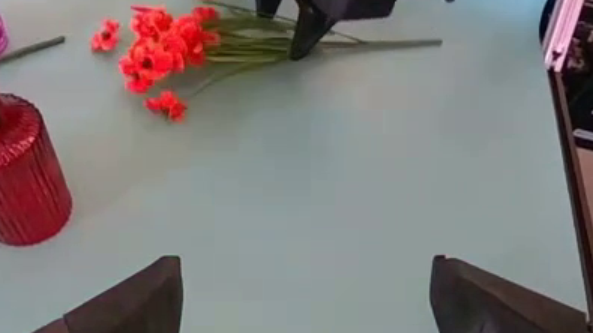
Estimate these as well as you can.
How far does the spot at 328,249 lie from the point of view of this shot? 34.8 centimetres
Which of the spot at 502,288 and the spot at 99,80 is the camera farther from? the spot at 99,80
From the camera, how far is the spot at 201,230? 33.9 centimetres
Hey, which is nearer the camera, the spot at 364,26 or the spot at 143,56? the spot at 143,56
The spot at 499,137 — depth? 44.9 centimetres
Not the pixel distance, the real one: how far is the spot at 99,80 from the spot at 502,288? 39.2 centimetres
